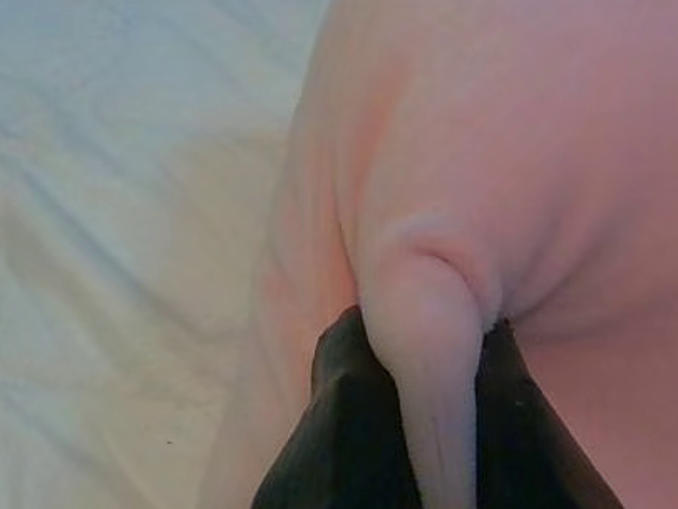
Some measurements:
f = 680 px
(1) depth of the spot at column 640, row 146
In m, please. A rough figure will do. Just the number.
Solution: 0.09
(2) What is the distance between the camera and the spot at column 513, row 486, in m? A rough figure will do. Just the number.
Solution: 0.06
(3) The spot at column 439, row 56 — depth, in m? A rough figure will do. Just the number.
Solution: 0.09
